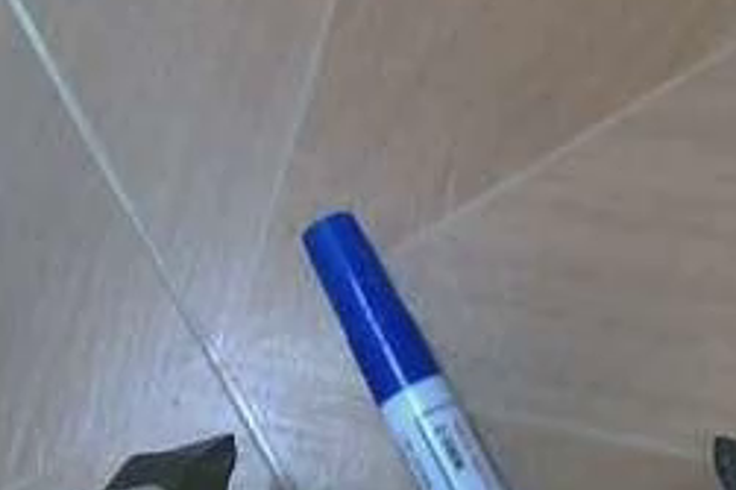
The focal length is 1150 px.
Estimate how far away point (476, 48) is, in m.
0.309
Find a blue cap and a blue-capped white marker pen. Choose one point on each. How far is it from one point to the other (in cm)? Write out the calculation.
Blue cap: at (391, 353), depth ≈ 26.5 cm
Blue-capped white marker pen: at (450, 465), depth ≈ 25.3 cm
Gap across the image ≈ 2.7 cm
Depth gap = 26.5 - 25.3 = 1.2 cm
Straight-line distance = sqrt(gap across the image^2 + depth gap^2) = sqrt(2.7^2 + 1.2^2) = 3.0 cm
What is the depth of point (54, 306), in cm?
29.7
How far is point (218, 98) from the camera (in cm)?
31.3
